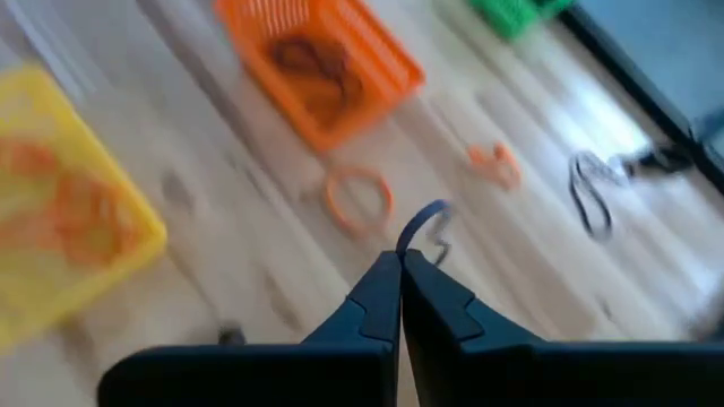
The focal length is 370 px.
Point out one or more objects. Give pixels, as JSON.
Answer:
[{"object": "thin dark band", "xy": [422, 226]}]

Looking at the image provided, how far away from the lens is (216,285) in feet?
0.906

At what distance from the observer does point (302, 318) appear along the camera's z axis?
0.283 m

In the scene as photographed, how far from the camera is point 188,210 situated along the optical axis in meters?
0.288

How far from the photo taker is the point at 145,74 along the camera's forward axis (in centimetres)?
31.4

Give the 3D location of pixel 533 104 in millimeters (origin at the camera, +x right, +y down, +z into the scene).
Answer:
(181, -109, 402)

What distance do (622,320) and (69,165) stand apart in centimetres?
49.0

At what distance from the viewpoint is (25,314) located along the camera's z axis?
23.8 centimetres

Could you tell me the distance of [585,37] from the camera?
1.452 feet

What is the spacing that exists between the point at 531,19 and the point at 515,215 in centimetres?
20.5

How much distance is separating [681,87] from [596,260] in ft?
0.982

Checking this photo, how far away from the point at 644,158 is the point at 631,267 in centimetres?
13.2

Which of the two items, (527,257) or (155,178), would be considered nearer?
(155,178)

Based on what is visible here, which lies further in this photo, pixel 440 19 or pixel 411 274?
pixel 440 19

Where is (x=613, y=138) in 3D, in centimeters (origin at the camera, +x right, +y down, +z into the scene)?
(27.8, -7.4, 41.4)

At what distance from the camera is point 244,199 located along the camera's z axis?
30.1cm

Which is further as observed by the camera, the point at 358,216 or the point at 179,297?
the point at 358,216

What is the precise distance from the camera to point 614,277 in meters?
0.357
